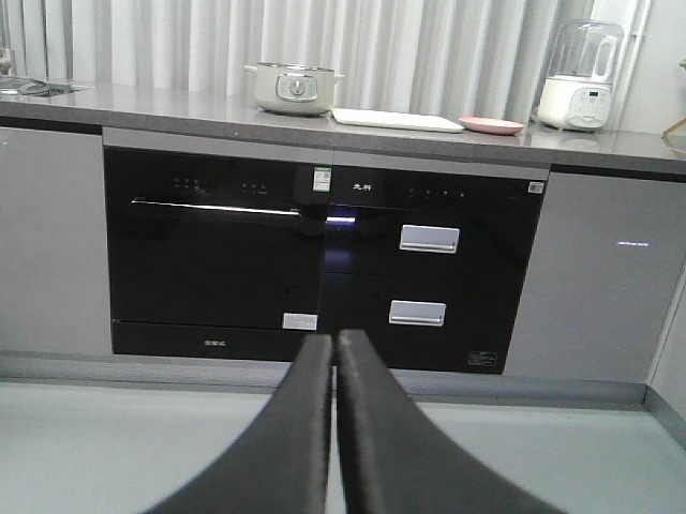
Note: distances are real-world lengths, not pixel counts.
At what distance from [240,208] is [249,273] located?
19.2cm

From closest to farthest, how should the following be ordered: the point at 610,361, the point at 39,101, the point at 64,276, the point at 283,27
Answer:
the point at 39,101, the point at 64,276, the point at 610,361, the point at 283,27

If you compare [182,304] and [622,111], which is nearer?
[182,304]

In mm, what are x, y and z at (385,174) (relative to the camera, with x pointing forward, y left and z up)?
(1409, -144, 163)

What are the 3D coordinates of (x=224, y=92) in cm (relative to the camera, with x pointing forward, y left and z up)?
(195.0, 38.8, 52.3)

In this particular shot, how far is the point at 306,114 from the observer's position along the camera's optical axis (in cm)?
154.2

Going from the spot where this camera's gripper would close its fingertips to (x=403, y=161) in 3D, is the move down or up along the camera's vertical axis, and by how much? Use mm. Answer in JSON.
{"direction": "up", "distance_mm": 226}

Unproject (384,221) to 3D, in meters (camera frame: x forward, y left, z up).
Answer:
(1.456, -0.146, 0.039)

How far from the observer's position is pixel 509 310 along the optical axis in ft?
5.154

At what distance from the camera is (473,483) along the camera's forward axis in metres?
0.064

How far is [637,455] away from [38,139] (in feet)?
5.928

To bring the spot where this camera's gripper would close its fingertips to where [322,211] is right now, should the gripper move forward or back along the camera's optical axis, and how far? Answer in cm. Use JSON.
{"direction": "forward", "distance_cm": 131.5}

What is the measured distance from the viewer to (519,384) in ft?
5.480

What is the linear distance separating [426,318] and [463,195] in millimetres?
385

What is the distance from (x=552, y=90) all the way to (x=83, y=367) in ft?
5.725

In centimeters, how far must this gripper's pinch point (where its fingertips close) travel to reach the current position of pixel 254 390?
157.8

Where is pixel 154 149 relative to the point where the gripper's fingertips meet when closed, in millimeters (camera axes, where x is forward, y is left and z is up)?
(1230, 445, 248)

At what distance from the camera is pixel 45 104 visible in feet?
4.290

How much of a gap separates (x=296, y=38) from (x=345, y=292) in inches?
37.84

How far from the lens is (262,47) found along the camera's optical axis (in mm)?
1886

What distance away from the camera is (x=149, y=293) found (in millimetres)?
1484

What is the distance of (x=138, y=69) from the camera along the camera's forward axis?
1.918 metres

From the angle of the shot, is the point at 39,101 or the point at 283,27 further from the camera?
the point at 283,27

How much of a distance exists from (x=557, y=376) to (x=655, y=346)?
0.302 meters

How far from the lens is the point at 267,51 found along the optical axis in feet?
6.203

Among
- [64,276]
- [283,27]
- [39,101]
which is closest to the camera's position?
[39,101]

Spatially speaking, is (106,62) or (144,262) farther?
(106,62)
